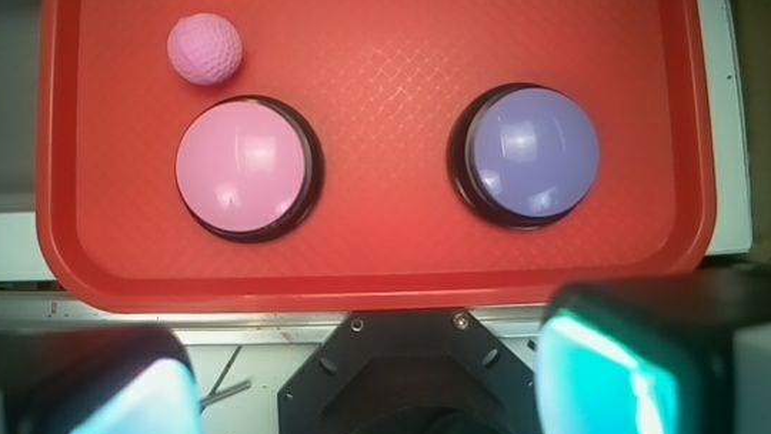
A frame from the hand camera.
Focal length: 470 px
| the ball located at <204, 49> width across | 41 mm |
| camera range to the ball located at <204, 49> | 257 mm |
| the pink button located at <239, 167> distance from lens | 251 mm |
